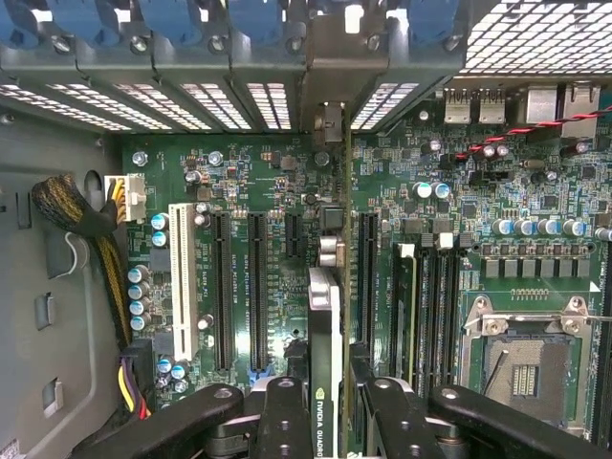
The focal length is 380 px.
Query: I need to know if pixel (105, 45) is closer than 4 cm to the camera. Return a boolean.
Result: False
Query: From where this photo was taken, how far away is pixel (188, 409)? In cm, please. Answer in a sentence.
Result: The camera is 9.0 cm from pixel (188, 409).
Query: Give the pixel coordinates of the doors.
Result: I don't see any doors in this image.
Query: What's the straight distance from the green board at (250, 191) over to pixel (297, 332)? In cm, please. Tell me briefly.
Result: Somewhere around 8.5 cm.
